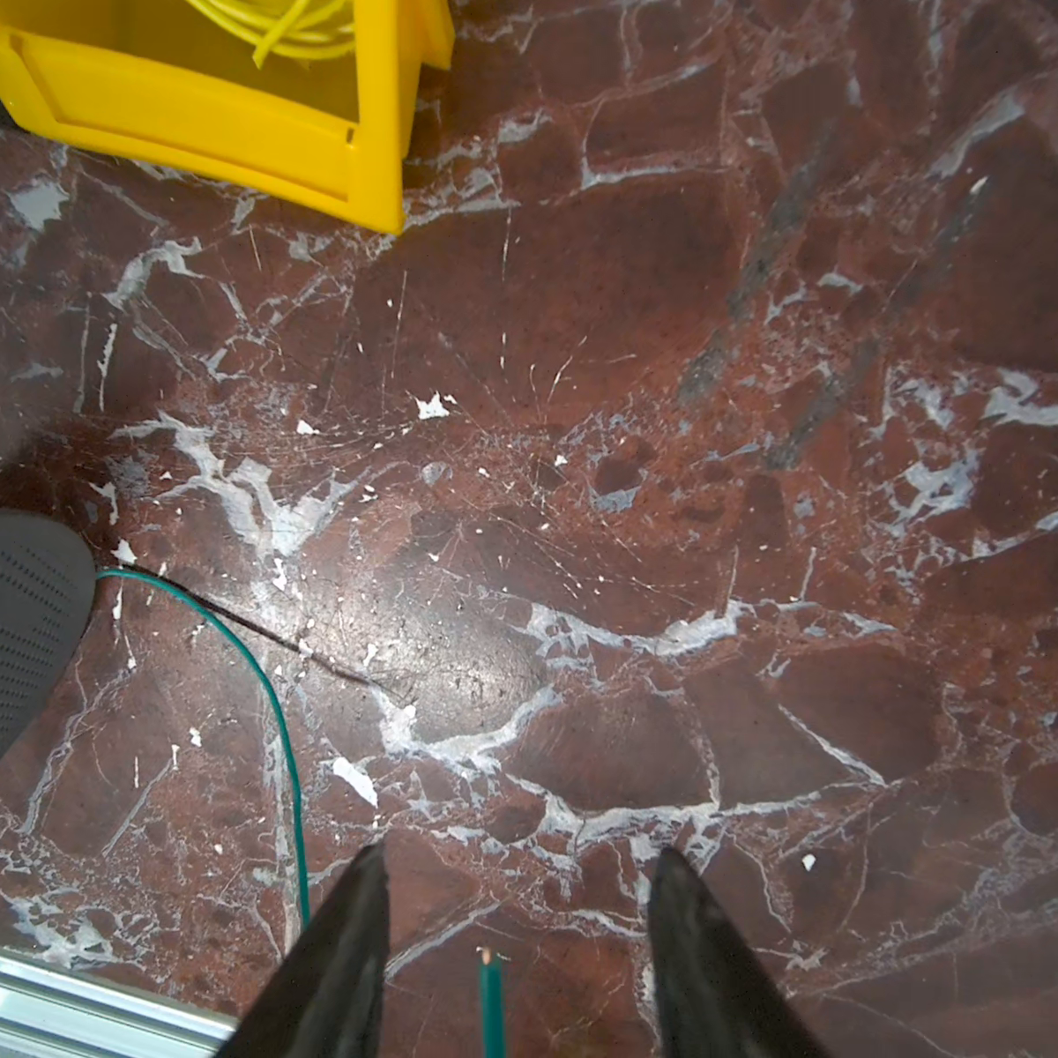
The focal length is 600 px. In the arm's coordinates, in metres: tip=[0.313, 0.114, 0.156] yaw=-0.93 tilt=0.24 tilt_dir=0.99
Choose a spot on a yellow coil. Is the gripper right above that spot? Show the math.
Yellow coil: at (300, 34)
Where the gripper would land: (535, 574)
Gap right in the image: about -0.067 m
Gap up in the image: about 0.161 m
Image right, in the arm's axes = (cos(yaw), sin(yaw)) = (cos(-0.93), sin(-0.93)) = (0.598, -0.802)
Image up, in the arm's axes = (-sin(yaw), cos(yaw)) = (0.802, 0.598)
Move = gap right * image right + gap up * image up = -0.067 * (0.598, -0.802) + 0.161 * (0.802, 0.598) = (0.089, 0.150) m
Target = tip + move = (0.313, 0.114) + (0.089, 0.150) = (0.402, 0.264) m
Distance to move = sqrt(0.089^2 + 0.150^2) = 0.174 m
Lined up (within 0.02 m)? 0.174 >= 0.02, so no
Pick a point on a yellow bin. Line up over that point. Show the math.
Yellow bin: at (130, 78)
Where the gripper would land: (535, 574)
Gap right in the image: about -0.111 m
Gap up in the image: about 0.146 m
Image right, in the arm's axes = (cos(yaw), sin(yaw)) = (cos(-0.93), sin(-0.93)) = (0.598, -0.802)
Image up, in the arm's axes = (-sin(yaw), cos(yaw)) = (0.802, 0.598)
Move = gap right * image right + gap up * image up = -0.111 * (0.598, -0.802) + 0.146 * (0.802, 0.598) = (0.051, 0.176) m
Target = tip + move = (0.313, 0.114) + (0.051, 0.176) = (0.364, 0.290) m
Distance to move = sqrt(0.051^2 + 0.176^2) = 0.183 m
Already lined up (within 0.02 m)? 0.183 >= 0.02, so no
